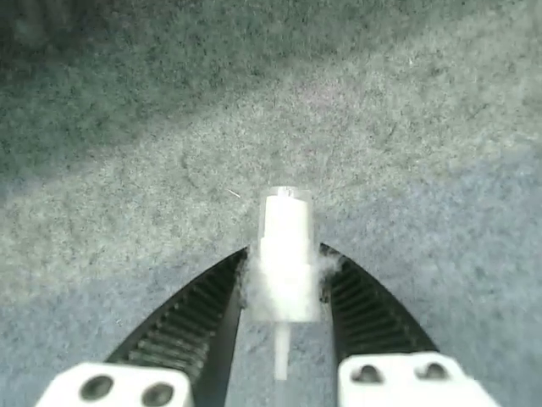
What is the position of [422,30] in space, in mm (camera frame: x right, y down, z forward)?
(72, -82, 182)

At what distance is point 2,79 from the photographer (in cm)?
20.2

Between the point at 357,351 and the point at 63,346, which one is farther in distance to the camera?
the point at 63,346

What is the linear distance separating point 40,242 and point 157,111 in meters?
0.10

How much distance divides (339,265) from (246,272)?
0.03 metres

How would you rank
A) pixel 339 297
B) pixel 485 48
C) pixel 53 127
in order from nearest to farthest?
pixel 339 297 < pixel 485 48 < pixel 53 127

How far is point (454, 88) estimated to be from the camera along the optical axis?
0.18 m

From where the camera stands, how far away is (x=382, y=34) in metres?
0.18

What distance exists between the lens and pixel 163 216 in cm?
20.3

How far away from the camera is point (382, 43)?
0.604 ft

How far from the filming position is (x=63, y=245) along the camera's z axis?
0.688ft

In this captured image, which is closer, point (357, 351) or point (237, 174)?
point (357, 351)

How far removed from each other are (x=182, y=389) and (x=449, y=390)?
0.05 m

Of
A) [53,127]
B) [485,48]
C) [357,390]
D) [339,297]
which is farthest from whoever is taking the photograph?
[53,127]

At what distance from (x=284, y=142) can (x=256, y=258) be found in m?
0.09

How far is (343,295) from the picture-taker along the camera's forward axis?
109mm

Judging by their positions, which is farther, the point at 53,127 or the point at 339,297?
the point at 53,127

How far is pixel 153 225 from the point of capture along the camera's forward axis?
0.669 feet

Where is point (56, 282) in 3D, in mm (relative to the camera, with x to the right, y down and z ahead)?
(-119, 44, 213)

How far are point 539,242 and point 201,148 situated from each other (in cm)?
17.5

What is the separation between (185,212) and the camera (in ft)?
0.66

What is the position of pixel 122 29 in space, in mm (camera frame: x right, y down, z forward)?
(-75, -88, 194)

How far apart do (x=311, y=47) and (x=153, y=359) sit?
0.516 feet
